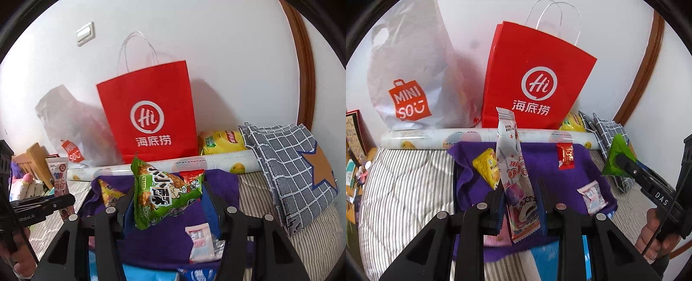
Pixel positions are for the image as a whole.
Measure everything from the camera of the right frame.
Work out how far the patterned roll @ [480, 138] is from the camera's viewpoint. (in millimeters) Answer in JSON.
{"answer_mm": 262}
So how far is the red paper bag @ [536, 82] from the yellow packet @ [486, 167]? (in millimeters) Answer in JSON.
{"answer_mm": 205}
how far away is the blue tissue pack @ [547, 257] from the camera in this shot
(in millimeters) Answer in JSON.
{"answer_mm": 122}
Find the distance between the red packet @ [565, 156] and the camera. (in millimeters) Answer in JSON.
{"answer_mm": 319}
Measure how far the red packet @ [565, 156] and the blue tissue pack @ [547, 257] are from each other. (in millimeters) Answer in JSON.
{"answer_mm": 241}
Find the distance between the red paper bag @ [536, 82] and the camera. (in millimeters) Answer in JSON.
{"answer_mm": 267}
